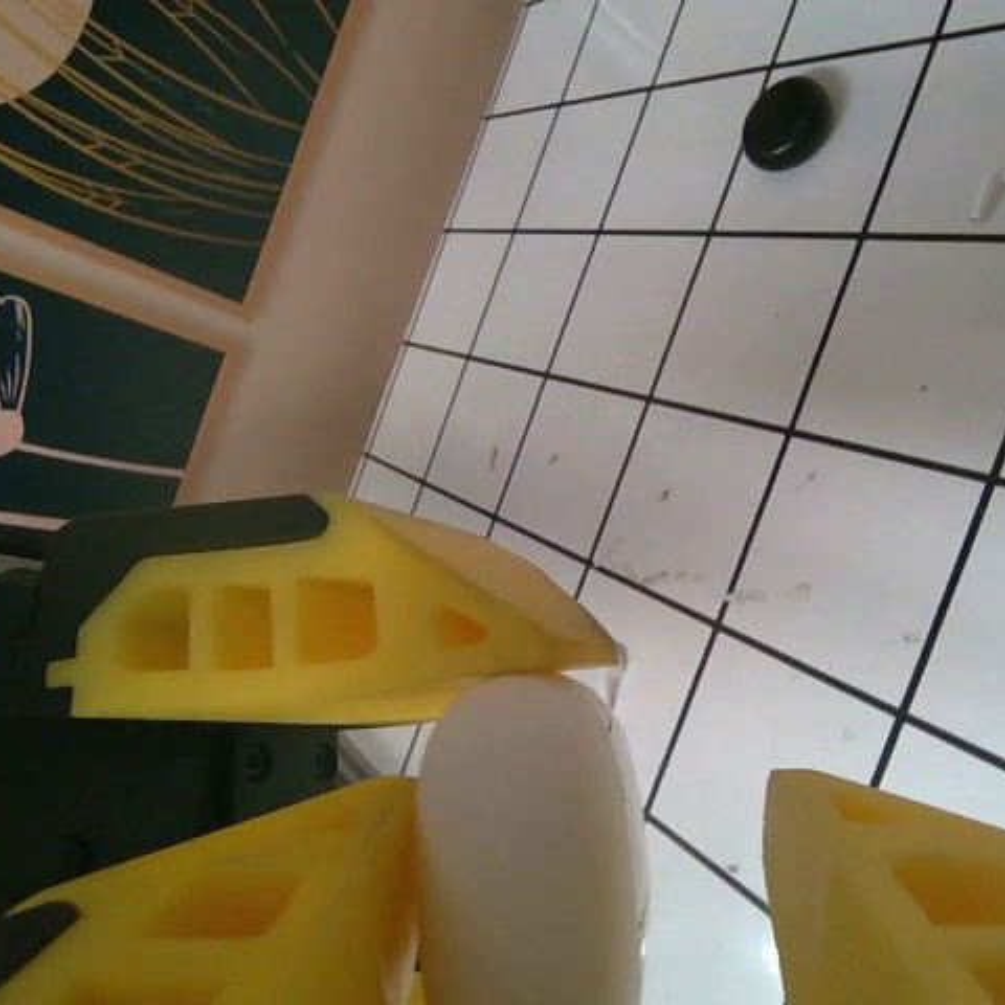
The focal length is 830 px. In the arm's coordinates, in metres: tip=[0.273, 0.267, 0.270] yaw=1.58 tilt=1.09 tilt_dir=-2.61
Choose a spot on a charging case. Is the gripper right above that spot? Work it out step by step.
Charging case: pixel (526, 840)
Going straight down, the gripper lands at: (595, 816)
Gap right in the picture ≈ 0.007 m (as if seen from straight overhead; perspective puts the point's pixel left of the landing spot)
Gap up in the picture ≈ -0.003 m
Picture right, in the arm's axes = (cos(yaw), sin(yaw)) = (cos(1.58), sin(1.58)) = (-0.009, 1.000)
Picture up, in the arm's axes = (-sin(yaw), cos(yaw)) = (-1.000, -0.009)
Move = gap right × picture right + gap up × picture up = 0.007 × (-0.009, 1.000) + (-0.003) × (-1.000, -0.009) = (0.003, 0.007) m
New position = tip + move = (0.273, 0.267) + (0.003, 0.007) = (0.276, 0.274) m
Distance to move = √(0.003² + 0.007²) = 0.008 m
Lined up (within 0.02 m)? 0.008 < 0.02, so yes
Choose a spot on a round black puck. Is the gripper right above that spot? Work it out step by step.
Round black puck: pixel (788, 118)
Going straight down, the gripper lands at: (595, 816)
Gap right in the picture ≈ -0.069 m (as if seen from straight overhead; perspective puts the point's pixel right of the landing spot)
Gap up in the picture ≈ 0.352 m
Picture right, in the arm's axes = (cos(yaw), sin(yaw)) = (cos(1.58), sin(1.58)) = (-0.009, 1.000)
Picture up, in the arm's axes = (-sin(yaw), cos(yaw)) = (-1.000, -0.009)
Move = gap right × picture right + gap up × picture up = -0.069 × (-0.009, 1.000) + 0.352 × (-1.000, -0.009) = (-0.351, -0.072) m
New position = tip + move = (0.273, 0.267) + (-0.351, -0.072) = (-0.078, 0.195) m
Distance to move = √((-0.351)² + (-0.072)²) = 0.358 m
Lined up (within 0.02 m)? 0.358 ≥ 0.02, so no
